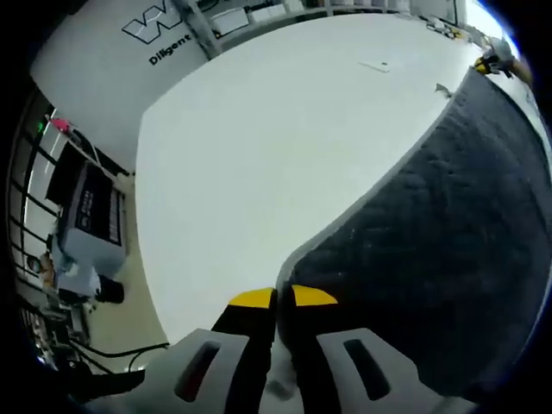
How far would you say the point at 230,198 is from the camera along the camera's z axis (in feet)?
0.58

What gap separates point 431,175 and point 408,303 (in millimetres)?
110

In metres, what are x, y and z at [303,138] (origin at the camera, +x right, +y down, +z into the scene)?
(0.025, -0.069, 0.178)

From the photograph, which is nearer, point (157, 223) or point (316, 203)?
point (316, 203)

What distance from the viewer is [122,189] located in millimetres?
1665

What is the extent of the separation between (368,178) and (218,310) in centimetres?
17.1

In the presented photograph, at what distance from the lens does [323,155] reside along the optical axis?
0.16 m

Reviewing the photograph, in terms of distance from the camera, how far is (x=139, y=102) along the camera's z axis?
143.9 cm

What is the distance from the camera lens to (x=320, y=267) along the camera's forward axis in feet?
0.40

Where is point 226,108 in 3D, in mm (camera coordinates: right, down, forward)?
(-83, -155, 253)

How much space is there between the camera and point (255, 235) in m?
0.15

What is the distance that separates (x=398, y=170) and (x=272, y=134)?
0.14 m

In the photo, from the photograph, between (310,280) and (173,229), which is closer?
(310,280)

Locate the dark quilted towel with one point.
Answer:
[448, 233]

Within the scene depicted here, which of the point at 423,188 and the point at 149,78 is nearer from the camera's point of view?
the point at 423,188

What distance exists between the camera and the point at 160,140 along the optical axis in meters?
0.29

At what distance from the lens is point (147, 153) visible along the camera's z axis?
29.6cm

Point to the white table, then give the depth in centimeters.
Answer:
(259, 156), 18.6 centimeters

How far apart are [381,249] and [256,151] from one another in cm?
15.3
